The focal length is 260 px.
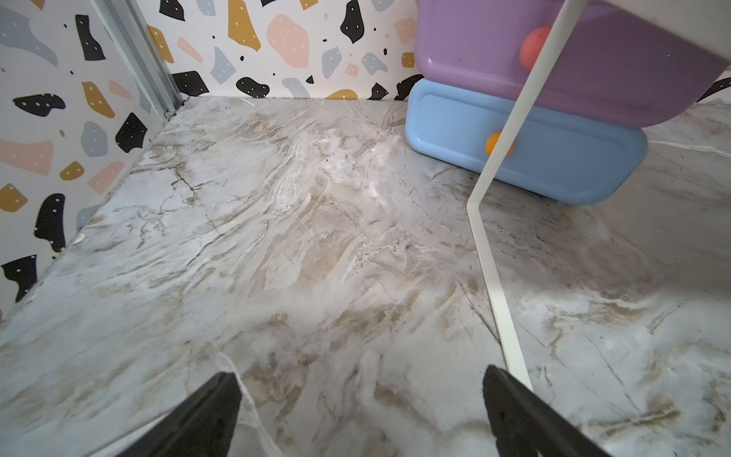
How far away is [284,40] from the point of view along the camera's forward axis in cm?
36.6

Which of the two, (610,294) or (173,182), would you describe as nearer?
(610,294)

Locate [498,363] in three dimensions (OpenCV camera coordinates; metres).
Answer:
(0.090, 0.077, 0.168)

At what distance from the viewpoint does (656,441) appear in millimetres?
144

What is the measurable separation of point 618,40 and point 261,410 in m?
0.31

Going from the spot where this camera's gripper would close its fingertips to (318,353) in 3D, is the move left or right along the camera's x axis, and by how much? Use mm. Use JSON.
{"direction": "left", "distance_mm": 28}

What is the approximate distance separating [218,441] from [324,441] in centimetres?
8.0

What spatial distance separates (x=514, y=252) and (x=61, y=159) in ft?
1.54

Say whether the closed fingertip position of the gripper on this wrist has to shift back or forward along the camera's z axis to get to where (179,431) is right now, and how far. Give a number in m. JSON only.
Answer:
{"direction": "back", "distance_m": 0.030}

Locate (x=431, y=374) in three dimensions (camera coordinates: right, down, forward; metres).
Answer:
(0.045, 0.082, 0.164)

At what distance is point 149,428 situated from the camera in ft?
0.48

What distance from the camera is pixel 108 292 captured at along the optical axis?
0.20 metres

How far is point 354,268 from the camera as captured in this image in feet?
0.69

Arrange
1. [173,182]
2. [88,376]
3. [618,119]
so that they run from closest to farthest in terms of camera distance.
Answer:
[88,376] → [618,119] → [173,182]

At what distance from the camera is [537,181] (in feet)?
0.81

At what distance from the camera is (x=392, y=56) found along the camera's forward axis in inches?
15.18

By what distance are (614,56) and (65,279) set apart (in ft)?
1.41

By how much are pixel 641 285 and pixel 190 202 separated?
15.81 inches

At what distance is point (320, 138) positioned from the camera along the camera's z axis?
12.87 inches

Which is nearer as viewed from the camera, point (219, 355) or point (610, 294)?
point (219, 355)

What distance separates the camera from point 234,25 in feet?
1.15

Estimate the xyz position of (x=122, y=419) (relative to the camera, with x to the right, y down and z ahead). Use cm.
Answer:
(-13.8, 9.9, 14.8)

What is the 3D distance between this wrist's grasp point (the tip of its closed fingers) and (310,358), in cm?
8.5

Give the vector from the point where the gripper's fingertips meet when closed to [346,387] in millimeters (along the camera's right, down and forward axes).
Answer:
(-9, 36, 64)

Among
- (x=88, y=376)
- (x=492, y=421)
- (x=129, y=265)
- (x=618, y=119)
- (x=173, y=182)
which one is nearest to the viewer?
(x=492, y=421)

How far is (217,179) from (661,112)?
1.234 ft

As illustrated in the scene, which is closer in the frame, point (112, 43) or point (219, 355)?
point (219, 355)
